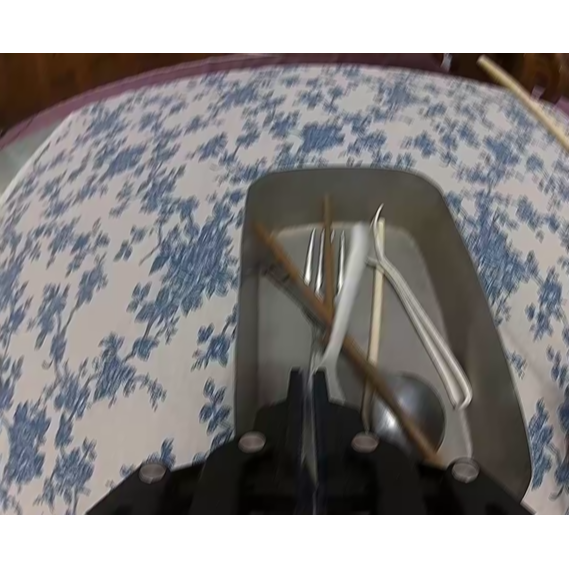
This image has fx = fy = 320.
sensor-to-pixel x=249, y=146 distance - 0.313 m
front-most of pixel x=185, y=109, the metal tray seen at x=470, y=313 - The metal tray seen at x=470, y=313
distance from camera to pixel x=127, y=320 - 0.202 m
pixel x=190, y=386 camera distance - 0.175 m
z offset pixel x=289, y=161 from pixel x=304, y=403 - 0.191 m
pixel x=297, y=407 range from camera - 0.094 m
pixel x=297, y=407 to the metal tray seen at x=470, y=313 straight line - 0.118 m
